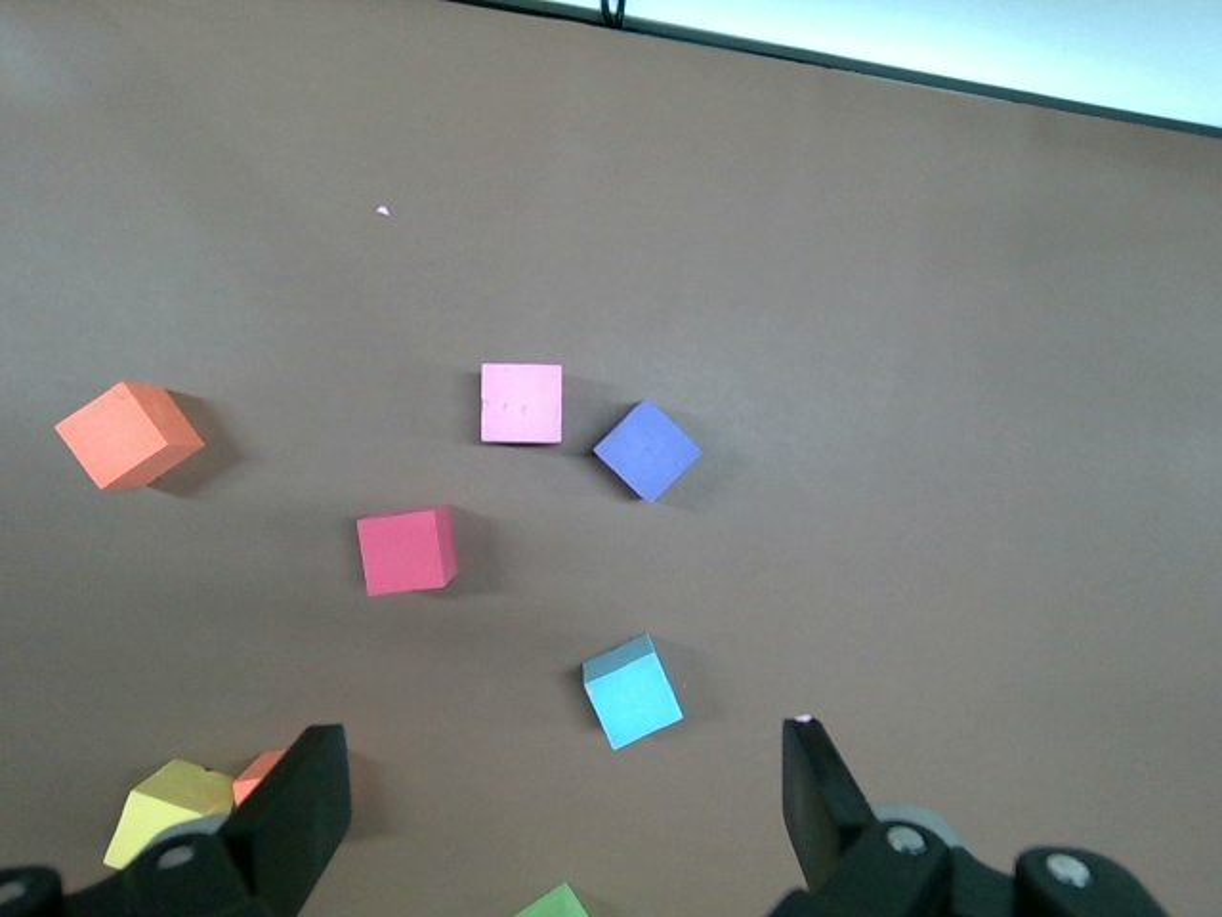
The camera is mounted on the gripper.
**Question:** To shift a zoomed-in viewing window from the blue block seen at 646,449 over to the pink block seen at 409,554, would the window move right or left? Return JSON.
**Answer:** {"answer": "left"}

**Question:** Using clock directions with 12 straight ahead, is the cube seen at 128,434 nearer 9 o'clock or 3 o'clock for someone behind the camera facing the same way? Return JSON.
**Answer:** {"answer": "9 o'clock"}

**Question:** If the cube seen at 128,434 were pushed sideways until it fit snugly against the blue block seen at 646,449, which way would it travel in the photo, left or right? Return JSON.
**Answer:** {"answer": "right"}

